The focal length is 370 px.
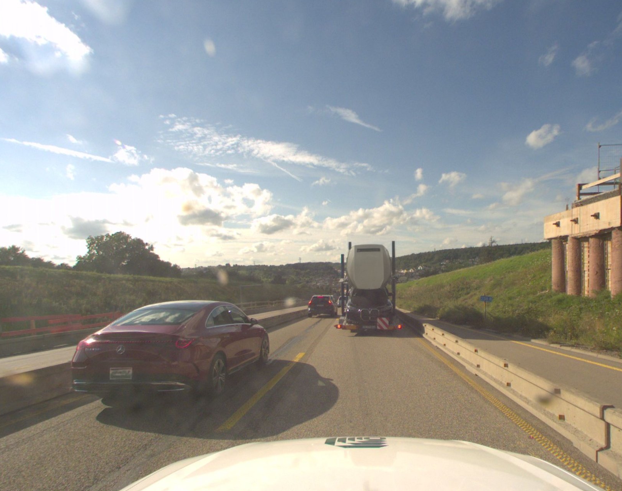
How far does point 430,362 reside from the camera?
7.84 m

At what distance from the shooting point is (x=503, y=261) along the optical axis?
1859 inches

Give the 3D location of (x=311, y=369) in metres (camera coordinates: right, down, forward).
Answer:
(0.03, 2.55, 7.55)

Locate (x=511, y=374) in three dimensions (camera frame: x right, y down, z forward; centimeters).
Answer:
(296, 186, 501)

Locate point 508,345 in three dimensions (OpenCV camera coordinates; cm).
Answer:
(575, 285, 1001)

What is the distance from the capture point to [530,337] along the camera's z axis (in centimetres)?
1126

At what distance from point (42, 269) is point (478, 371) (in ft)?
254

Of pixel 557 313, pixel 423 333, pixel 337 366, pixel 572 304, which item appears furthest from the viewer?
pixel 572 304

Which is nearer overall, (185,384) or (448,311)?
(185,384)

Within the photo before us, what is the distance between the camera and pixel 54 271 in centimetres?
6957

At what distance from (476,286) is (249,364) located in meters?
33.5

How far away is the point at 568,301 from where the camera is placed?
16589 millimetres

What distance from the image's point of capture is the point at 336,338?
13171mm

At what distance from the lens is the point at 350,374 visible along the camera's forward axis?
692 centimetres

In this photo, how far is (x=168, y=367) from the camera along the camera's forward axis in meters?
4.47

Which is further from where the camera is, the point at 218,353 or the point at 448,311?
the point at 448,311

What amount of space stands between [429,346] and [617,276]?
10.0m

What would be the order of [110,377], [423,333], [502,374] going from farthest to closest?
[423,333], [502,374], [110,377]

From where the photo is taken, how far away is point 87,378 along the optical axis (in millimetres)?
4392

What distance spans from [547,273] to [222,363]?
23.7 m

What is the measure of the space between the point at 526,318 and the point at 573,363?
6.43 meters

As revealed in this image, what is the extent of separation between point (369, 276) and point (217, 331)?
933cm

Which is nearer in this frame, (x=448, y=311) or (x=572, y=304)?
(x=572, y=304)
